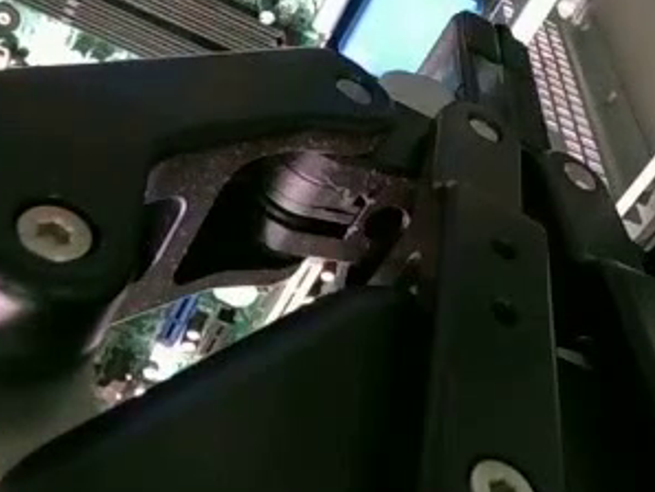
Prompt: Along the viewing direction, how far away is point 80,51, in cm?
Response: The camera's distance to point 80,51 comes out to 34.6 cm.

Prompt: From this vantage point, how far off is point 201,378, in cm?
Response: As far as I can tell, point 201,378 is 7.5 cm from the camera.

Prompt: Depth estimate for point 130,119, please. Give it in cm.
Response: In camera coordinates, point 130,119 has a depth of 9.0 cm.

